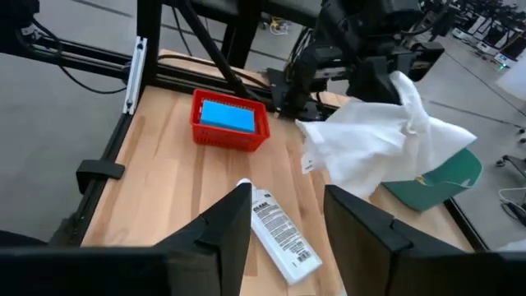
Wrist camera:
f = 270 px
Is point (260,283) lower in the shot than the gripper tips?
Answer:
yep
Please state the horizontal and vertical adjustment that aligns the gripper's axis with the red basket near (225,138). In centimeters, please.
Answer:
8.3 centimeters to the left; 10.5 centimeters down
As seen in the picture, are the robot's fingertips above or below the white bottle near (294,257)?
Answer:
above
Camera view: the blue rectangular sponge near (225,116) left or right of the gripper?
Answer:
left
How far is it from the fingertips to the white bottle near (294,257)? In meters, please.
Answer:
about 0.303 meters
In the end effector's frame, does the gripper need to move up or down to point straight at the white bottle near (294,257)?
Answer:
down
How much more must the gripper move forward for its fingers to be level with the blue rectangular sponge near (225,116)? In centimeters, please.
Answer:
about 40.8 centimeters
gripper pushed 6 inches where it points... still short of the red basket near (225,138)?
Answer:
yep
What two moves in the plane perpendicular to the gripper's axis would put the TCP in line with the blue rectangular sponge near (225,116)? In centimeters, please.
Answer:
8.3 centimeters to the left; 6.5 centimeters down
